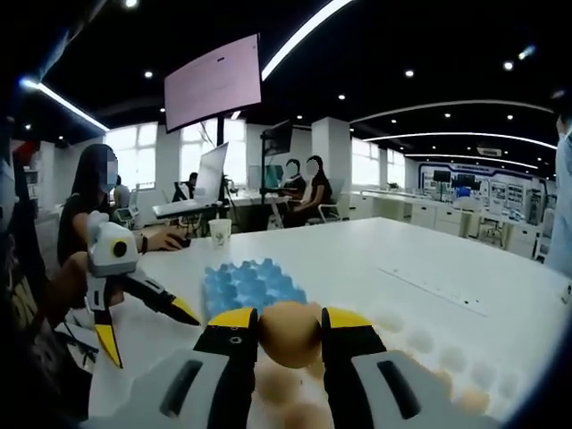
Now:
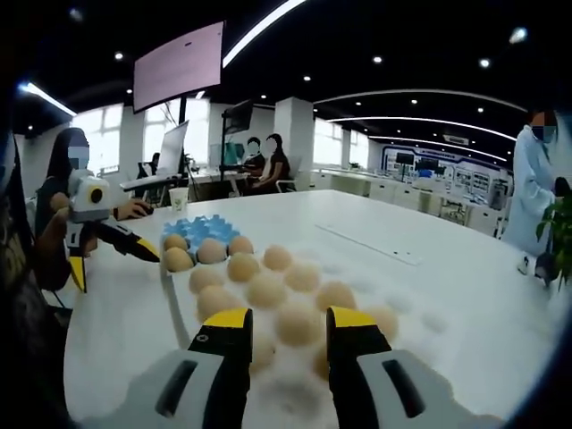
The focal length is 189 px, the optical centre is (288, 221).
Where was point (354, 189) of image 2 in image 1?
[395, 211]
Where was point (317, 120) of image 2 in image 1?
[354, 140]
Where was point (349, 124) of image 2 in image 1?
[385, 143]
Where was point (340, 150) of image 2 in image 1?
[377, 170]
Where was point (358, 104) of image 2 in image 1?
[394, 121]
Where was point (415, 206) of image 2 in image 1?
[457, 229]
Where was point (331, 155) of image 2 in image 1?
[369, 175]
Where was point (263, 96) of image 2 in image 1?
[299, 117]
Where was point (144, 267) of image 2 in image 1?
[181, 329]
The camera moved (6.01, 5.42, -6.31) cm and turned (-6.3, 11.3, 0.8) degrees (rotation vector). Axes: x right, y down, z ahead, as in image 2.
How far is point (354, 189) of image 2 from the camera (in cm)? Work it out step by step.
In image 1: (395, 211)
Lens distortion: too large to triangulate
Depth by eye ≈ 344.2 cm
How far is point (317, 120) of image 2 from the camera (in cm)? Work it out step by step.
In image 1: (354, 140)
Lens distortion: too large to triangulate
Depth by eye ≈ 541.0 cm
